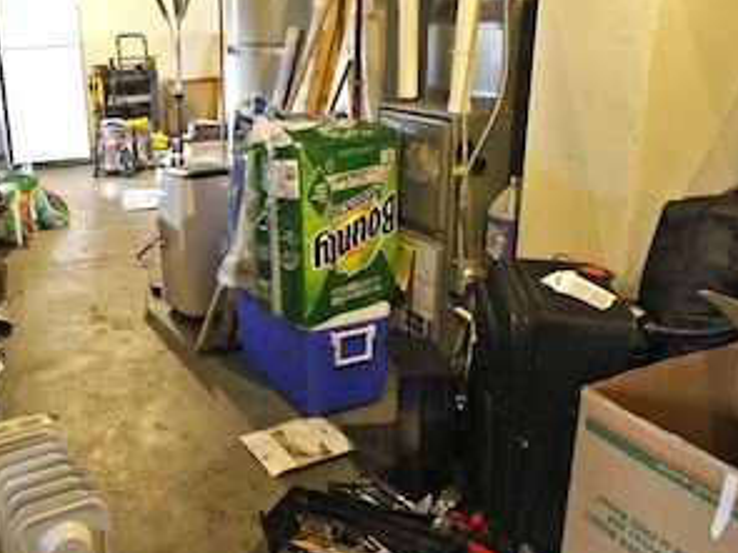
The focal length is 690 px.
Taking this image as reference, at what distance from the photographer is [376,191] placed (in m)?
2.44

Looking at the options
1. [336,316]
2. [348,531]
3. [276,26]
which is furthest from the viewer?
[276,26]

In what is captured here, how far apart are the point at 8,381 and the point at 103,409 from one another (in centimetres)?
47

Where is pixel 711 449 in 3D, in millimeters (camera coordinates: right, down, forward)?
(731, 369, 1788)

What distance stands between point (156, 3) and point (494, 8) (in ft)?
18.7

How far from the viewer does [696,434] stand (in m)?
1.73

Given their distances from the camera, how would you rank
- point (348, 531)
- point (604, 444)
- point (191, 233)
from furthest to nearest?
point (191, 233), point (348, 531), point (604, 444)

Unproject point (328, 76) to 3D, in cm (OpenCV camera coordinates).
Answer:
(-22, -102, 347)

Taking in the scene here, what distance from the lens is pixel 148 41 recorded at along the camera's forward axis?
732 centimetres

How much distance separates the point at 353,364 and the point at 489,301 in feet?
2.52

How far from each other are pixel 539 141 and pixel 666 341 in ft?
2.46

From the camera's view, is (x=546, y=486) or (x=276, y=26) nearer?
(x=546, y=486)

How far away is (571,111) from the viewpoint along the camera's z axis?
2.18m

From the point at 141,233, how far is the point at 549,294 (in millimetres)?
3306

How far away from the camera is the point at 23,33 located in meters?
5.97

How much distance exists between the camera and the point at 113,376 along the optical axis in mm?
2706

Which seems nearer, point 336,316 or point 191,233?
point 336,316

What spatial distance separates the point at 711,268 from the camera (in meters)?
1.83

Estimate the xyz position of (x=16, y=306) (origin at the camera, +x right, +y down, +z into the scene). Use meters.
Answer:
(-1.80, 0.16, 3.29)

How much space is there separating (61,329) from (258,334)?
1.07 m

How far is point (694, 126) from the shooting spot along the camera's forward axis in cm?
205

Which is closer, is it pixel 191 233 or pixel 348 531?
pixel 348 531

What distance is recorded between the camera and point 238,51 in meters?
4.01
